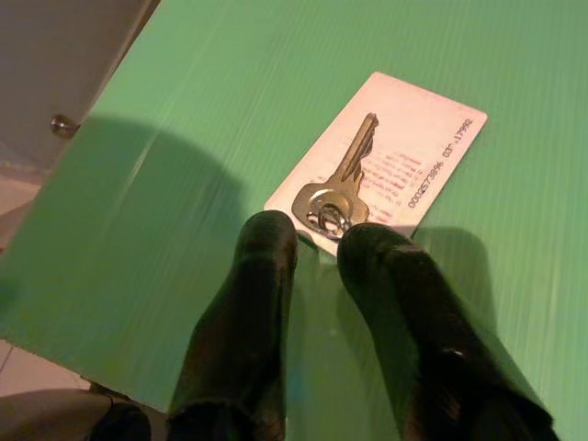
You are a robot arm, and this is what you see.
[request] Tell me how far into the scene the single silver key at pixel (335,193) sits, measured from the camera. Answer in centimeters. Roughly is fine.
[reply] Approx. 13cm.
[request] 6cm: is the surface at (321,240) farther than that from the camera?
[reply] Yep.
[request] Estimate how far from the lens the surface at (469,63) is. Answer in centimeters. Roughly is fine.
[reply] Approx. 15cm.
